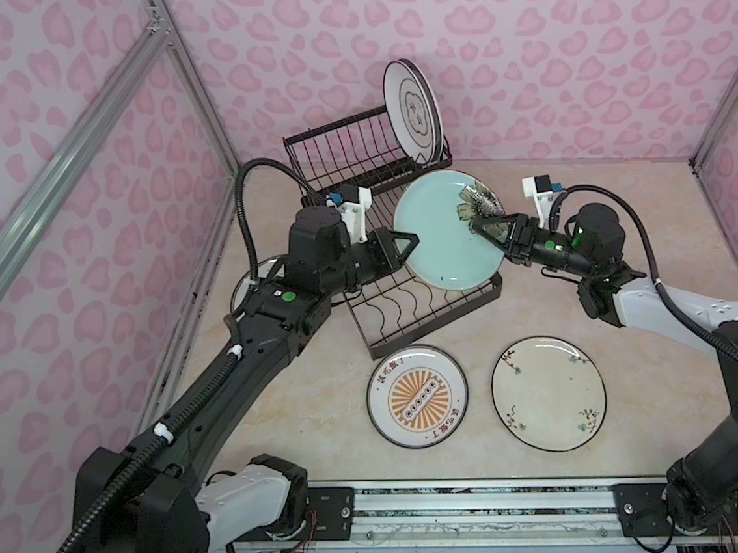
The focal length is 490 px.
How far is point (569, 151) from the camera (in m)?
1.25
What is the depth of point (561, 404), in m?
0.85
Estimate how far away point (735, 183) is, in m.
1.14
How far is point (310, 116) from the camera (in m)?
1.15
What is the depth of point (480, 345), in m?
0.93
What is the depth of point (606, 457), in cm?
81.6
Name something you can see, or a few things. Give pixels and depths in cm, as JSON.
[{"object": "aluminium base rail", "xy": [617, 523], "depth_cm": 74.1}, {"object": "cream floral rim plate", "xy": [548, 393], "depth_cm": 86.1}]
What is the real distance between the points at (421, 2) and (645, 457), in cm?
91.4
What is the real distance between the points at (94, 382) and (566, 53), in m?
1.06
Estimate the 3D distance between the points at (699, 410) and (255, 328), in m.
0.76
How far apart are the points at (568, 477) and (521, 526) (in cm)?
10.7
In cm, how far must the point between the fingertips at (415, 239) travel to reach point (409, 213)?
4.4
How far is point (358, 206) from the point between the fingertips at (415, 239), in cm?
11.3
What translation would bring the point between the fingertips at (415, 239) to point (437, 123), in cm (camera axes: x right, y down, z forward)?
3.5, -19.6, 5.3
